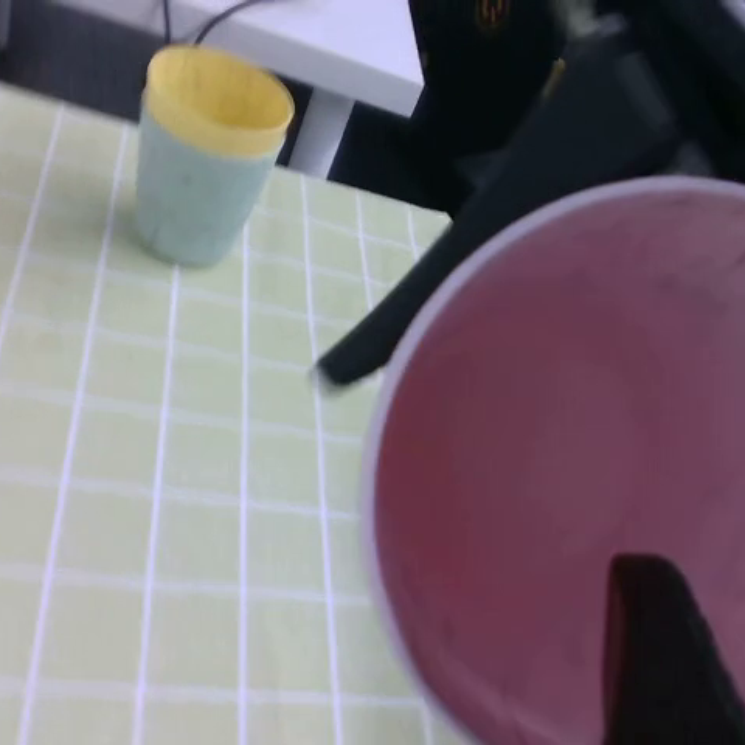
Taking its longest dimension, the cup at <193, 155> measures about 10.8 centimetres.
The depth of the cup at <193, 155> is 45.4 centimetres.
